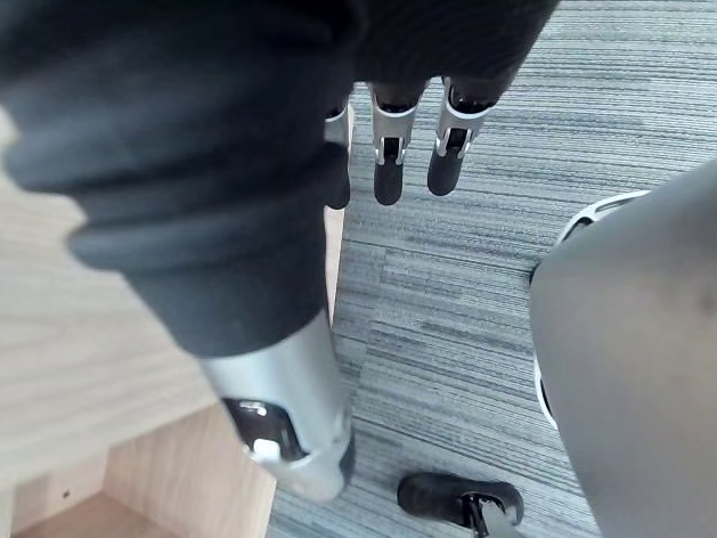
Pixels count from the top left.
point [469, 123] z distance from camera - 13.8 cm
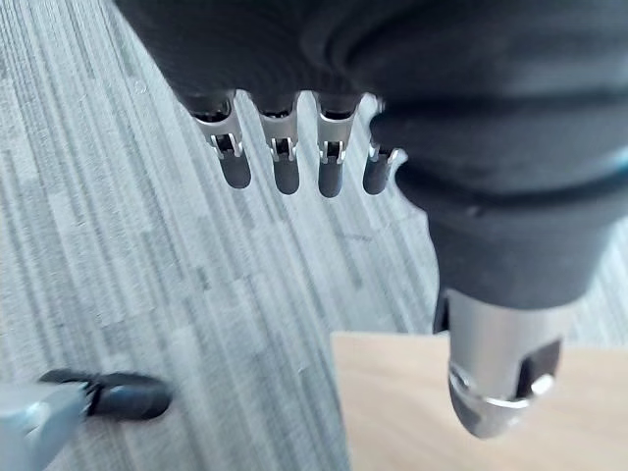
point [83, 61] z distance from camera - 57.5 cm
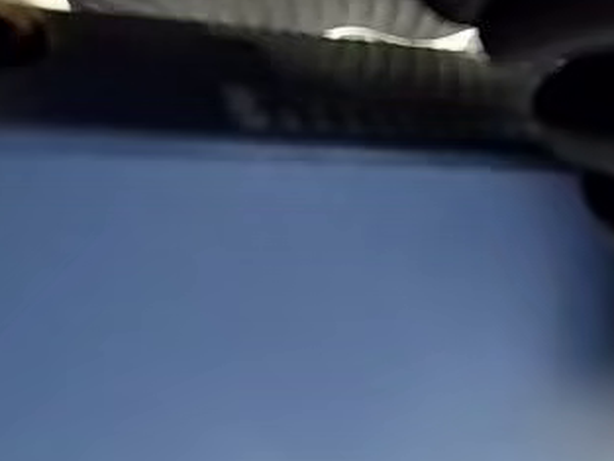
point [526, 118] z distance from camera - 6.2 cm
